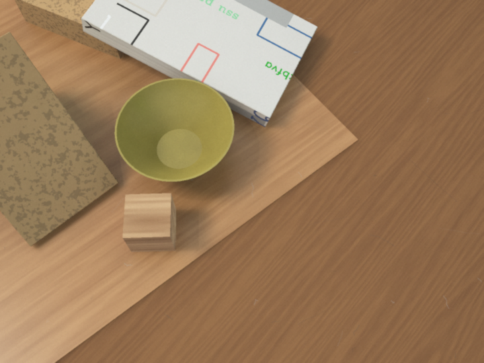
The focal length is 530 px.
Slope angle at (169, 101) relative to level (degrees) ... 52°
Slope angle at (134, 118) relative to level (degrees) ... 54°
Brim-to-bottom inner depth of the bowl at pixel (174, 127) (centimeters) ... 3.0 centimeters
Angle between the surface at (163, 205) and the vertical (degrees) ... 90°
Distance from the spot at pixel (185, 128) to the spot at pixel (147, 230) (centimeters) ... 9.6 centimeters
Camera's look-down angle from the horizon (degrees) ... 65°
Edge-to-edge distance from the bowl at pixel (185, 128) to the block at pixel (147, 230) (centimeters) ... 0.8 centimeters
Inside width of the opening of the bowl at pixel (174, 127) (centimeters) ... 8.0 centimeters
